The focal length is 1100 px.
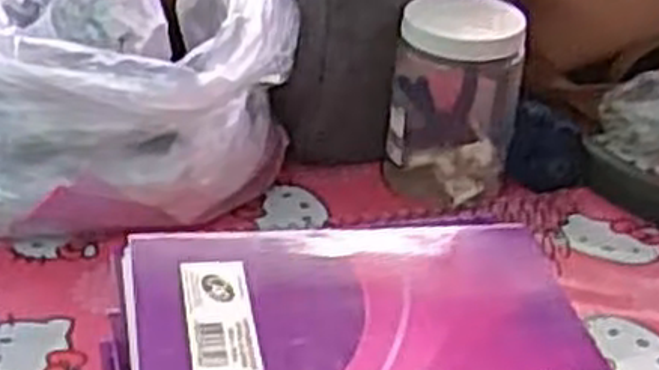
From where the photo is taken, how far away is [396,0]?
2.861 ft

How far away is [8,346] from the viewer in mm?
735

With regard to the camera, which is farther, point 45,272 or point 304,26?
point 304,26

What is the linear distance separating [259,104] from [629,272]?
1.037 feet

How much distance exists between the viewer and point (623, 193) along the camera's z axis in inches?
36.72

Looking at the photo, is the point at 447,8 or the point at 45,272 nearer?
the point at 45,272

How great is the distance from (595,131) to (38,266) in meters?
0.527

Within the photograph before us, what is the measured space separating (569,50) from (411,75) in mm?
228

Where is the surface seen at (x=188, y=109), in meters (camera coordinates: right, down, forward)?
(-0.099, -0.053, 0.766)

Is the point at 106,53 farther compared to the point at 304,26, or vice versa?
the point at 304,26

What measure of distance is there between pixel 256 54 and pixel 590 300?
0.993ft

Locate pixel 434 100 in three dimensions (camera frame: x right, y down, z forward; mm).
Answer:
(84, -69, 890)

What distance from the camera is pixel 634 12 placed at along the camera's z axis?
3.353ft

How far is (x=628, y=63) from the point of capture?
1.043 metres

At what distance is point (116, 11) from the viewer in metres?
0.790

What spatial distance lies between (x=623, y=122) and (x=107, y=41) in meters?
0.474

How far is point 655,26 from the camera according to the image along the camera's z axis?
102.5cm

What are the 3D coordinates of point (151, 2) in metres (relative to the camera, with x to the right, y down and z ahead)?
(-0.134, -0.137, 0.818)

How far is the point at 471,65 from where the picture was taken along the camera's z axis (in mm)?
862

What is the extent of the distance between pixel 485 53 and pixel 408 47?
0.203 feet

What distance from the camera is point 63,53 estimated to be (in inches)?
30.07
